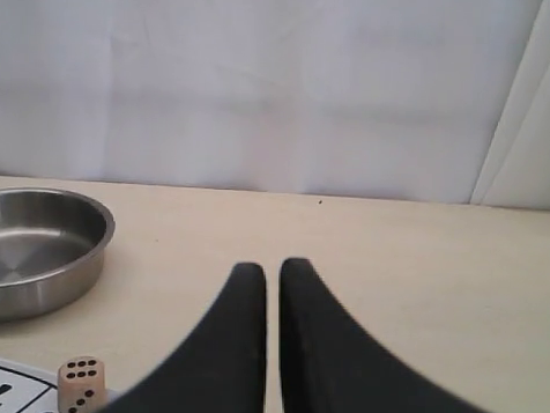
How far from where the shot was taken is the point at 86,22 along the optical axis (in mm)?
628

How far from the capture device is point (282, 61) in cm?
65.8

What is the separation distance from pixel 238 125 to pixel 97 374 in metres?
0.38

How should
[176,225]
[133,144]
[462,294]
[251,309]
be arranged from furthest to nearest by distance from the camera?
[133,144] > [176,225] > [462,294] > [251,309]

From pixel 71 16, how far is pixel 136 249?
0.28 metres

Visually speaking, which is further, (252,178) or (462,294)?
(252,178)

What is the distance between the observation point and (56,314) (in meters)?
0.47

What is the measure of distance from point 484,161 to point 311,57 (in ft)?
0.84

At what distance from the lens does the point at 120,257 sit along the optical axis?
22.13 inches

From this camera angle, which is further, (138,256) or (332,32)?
(332,32)

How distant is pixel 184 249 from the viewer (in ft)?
1.93

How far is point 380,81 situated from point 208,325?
0.62 metres

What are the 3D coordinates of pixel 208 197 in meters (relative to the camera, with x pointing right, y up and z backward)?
(-0.083, 0.011, -0.707)

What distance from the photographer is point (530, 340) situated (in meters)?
0.51

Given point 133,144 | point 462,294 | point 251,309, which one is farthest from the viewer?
point 133,144

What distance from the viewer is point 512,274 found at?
1.985 feet

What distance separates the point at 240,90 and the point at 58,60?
21.5 centimetres

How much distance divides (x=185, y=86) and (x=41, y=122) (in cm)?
18.4

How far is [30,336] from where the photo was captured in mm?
449

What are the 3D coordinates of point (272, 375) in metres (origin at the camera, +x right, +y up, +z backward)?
(-0.003, -0.126, -0.438)

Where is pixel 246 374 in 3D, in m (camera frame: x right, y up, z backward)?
(-0.004, -0.021, -0.074)

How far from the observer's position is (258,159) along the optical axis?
0.72 metres

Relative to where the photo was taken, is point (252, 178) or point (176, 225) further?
point (252, 178)
